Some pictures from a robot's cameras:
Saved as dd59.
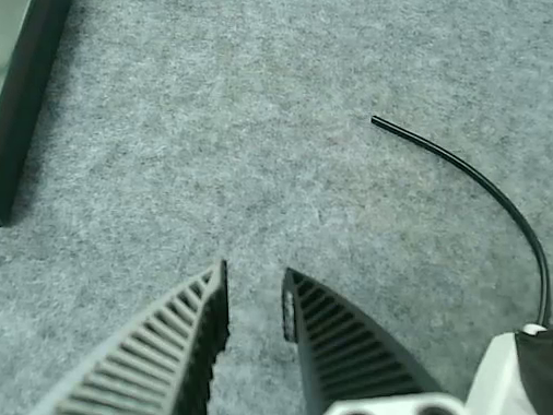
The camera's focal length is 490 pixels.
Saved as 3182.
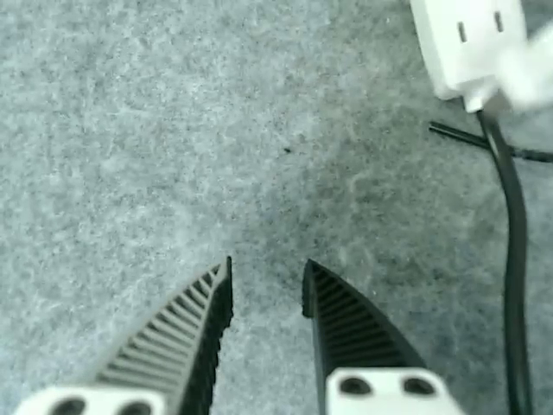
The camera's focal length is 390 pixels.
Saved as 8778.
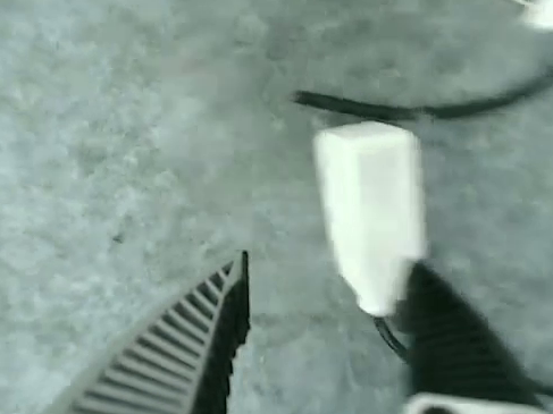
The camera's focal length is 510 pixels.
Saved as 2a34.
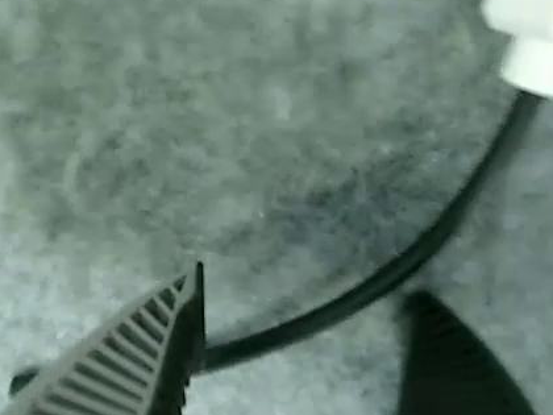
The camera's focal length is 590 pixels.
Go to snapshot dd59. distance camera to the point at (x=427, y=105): 24.1 cm
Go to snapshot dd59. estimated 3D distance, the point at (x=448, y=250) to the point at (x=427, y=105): 7.5 cm
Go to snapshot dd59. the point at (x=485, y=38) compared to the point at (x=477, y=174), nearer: the point at (x=477, y=174)
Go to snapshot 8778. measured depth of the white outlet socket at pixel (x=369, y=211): 14.2 cm
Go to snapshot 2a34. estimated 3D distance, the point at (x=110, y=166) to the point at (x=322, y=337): 5.7 cm
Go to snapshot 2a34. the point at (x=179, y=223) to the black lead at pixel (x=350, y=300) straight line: 3.8 cm
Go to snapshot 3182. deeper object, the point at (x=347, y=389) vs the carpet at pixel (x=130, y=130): the carpet at pixel (x=130, y=130)
